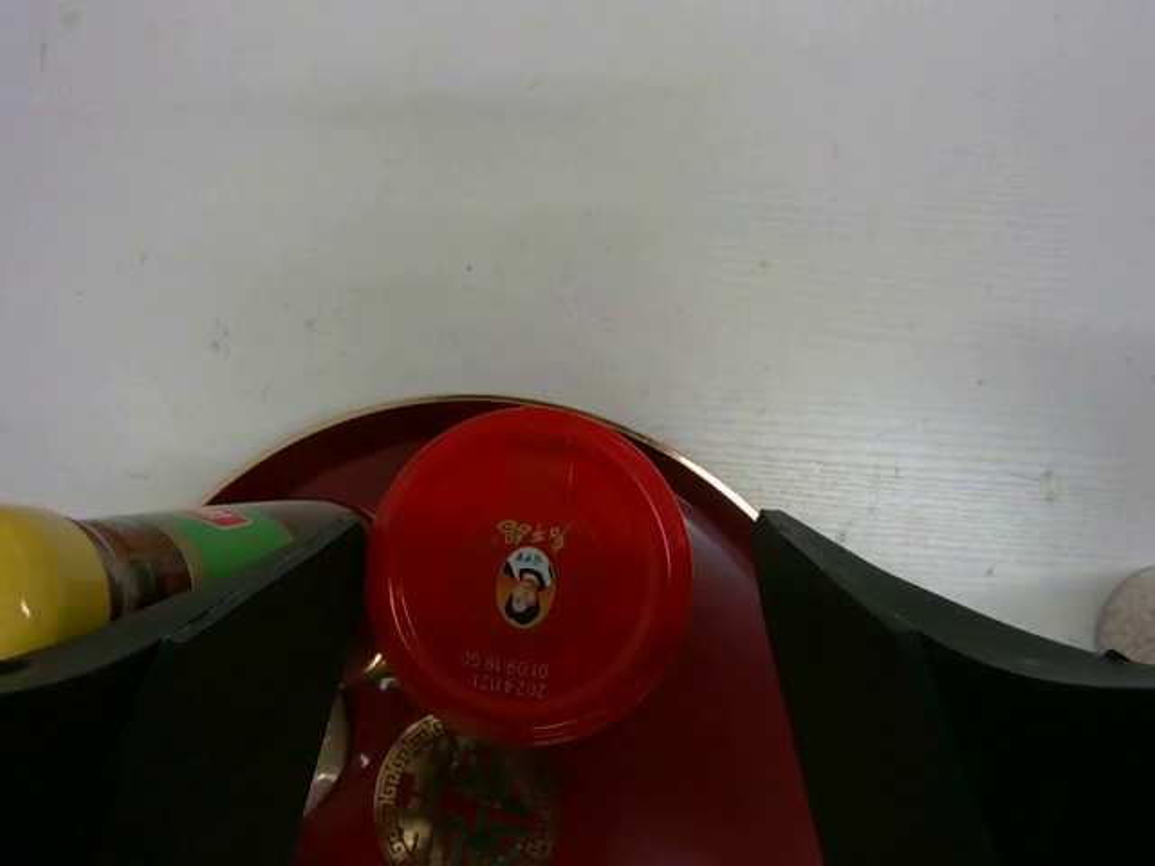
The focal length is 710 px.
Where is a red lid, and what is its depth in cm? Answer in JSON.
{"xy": [527, 581], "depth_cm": 13.8}
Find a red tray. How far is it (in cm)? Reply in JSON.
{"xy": [692, 783], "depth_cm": 25.2}
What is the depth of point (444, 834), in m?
0.259
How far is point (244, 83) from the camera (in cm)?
33.4
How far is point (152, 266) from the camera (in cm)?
32.3
